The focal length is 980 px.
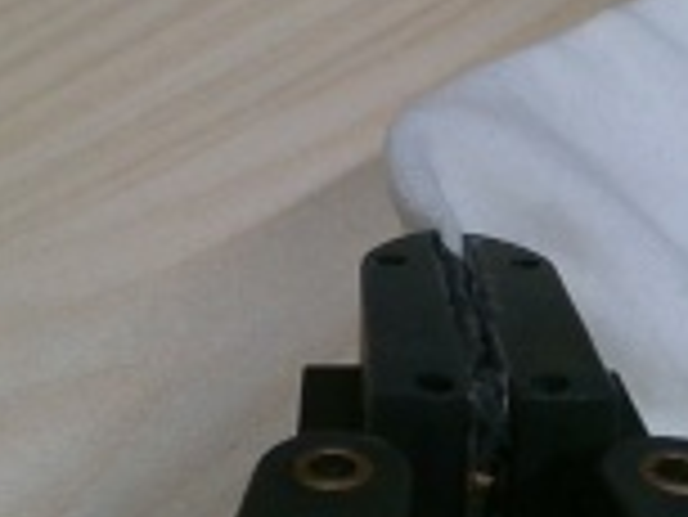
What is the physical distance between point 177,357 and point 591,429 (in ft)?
0.286

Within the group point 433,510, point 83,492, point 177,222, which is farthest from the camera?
point 177,222

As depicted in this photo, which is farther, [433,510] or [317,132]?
[317,132]

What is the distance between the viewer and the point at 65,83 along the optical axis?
0.175m

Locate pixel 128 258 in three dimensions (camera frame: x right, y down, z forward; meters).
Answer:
(-0.035, 0.000, 0.159)

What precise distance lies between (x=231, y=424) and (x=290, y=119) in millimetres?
58

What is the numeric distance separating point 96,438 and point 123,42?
0.075 m

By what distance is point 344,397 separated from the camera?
88mm

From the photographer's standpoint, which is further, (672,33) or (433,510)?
(672,33)

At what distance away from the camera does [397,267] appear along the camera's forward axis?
0.314ft

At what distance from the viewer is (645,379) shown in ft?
0.349

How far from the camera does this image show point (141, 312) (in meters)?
0.154

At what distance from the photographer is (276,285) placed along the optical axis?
0.159 meters

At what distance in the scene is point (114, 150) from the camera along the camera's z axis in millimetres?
169

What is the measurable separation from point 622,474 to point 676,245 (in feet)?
0.206

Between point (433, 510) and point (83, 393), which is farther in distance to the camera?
point (83, 393)

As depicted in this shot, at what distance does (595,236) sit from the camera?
11.4cm

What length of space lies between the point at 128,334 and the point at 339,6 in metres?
0.078

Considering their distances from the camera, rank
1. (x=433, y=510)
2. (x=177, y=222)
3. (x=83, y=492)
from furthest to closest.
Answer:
(x=177, y=222) > (x=83, y=492) > (x=433, y=510)

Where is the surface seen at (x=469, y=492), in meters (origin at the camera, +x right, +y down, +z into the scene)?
(0.010, 0.019, 0.079)

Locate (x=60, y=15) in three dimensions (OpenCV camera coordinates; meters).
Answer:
(-0.052, -0.045, 0.182)

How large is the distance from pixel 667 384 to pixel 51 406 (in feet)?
0.292

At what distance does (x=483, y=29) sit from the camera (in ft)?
0.619
